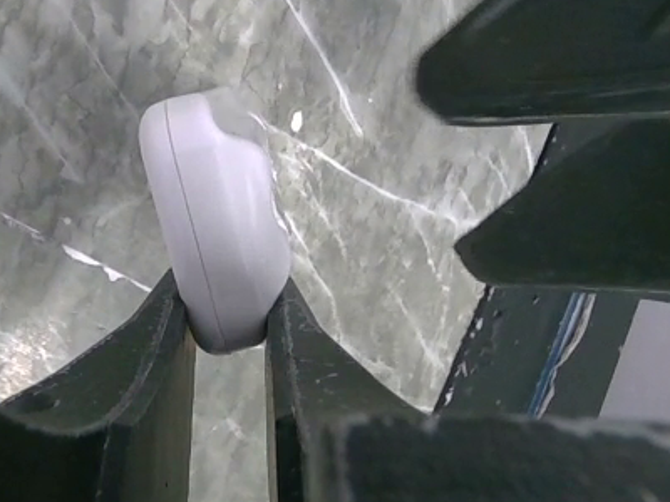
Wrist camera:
Of the spot at (401,5) and the spot at (242,281), the one nearer the lens is the spot at (242,281).
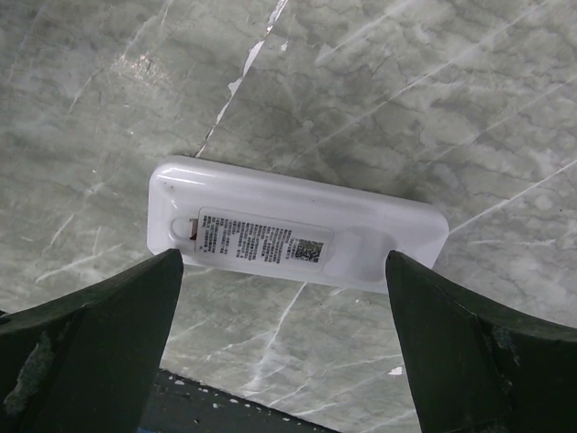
Of the spot at (488,278) and the spot at (362,385), the one nearer the lens is the spot at (488,278).
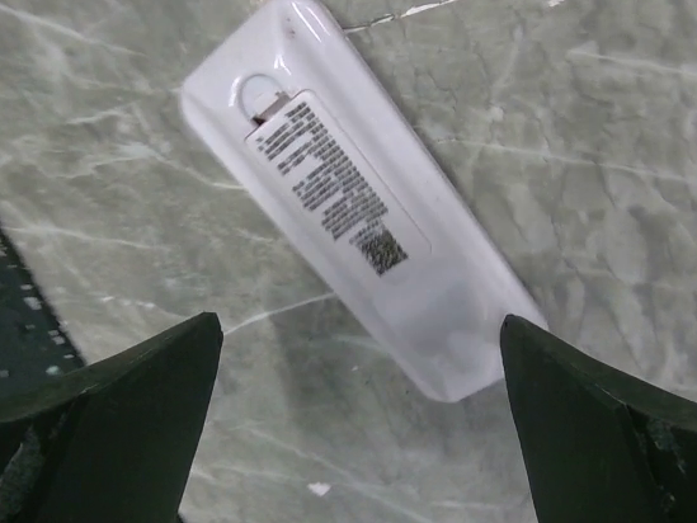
Of the spot at (389,135) and the spot at (50,306), the one nearer the lens is the spot at (389,135).
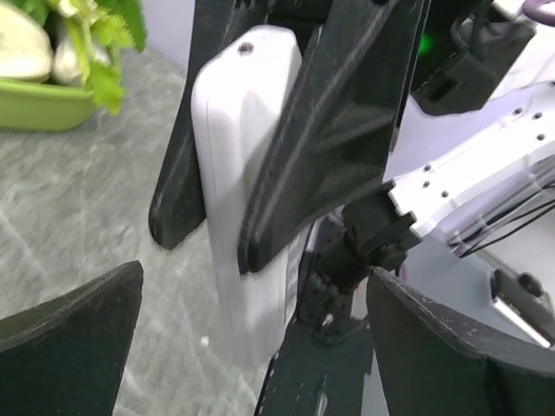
Of the spot at (161,220) and the spot at (486,312), the one nearer the lens is the spot at (161,220).
